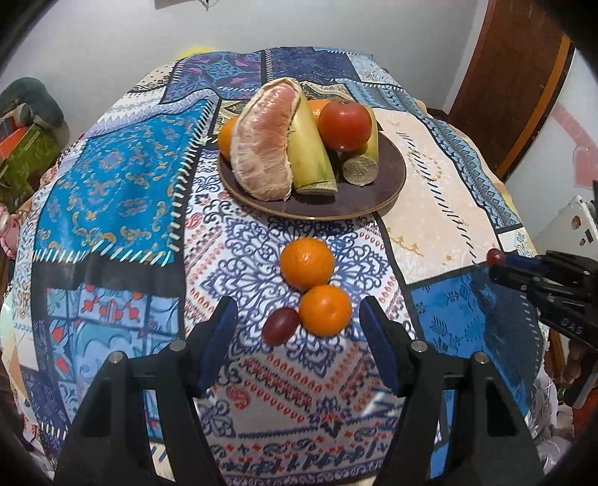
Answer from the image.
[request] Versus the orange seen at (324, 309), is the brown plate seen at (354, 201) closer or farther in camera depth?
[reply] farther
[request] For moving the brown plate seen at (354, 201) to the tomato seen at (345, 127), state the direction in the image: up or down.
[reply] up
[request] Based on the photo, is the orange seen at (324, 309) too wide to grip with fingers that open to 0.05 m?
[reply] No.
